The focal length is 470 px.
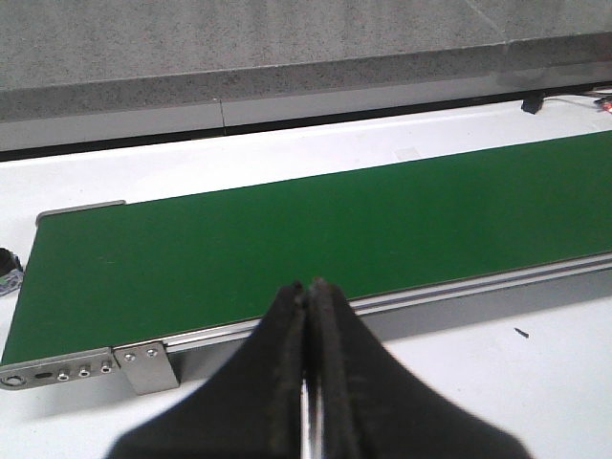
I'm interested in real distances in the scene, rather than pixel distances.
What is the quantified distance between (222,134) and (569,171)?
1.340 feet

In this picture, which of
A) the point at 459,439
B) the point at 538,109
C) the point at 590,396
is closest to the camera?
the point at 459,439

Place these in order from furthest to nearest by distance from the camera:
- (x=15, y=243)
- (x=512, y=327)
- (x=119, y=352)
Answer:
(x=15, y=243) → (x=512, y=327) → (x=119, y=352)

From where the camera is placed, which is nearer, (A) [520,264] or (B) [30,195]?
(A) [520,264]

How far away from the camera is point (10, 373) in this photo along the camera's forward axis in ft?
1.050

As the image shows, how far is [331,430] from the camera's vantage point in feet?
0.235

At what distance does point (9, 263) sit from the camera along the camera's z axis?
1.439ft

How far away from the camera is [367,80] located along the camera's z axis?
1.964 ft

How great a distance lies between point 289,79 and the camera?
57.8 cm

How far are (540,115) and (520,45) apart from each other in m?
0.104

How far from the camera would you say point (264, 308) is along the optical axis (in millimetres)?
354

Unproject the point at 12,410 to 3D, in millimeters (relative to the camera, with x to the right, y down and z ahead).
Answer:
(-230, 158, 368)

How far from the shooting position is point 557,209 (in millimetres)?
420

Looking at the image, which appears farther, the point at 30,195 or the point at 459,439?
the point at 30,195

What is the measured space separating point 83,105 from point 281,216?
0.305 m

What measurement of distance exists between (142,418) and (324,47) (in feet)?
1.494

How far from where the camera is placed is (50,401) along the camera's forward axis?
1.226ft

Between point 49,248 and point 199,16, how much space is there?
0.411m

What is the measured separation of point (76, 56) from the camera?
58.0cm

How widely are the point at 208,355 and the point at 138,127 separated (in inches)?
12.91

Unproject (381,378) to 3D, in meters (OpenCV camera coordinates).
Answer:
(0.012, 0.027, 0.076)

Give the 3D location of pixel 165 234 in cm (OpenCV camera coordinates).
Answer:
(-12.2, 2.3, 40.7)

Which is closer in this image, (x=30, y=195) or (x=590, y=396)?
(x=590, y=396)
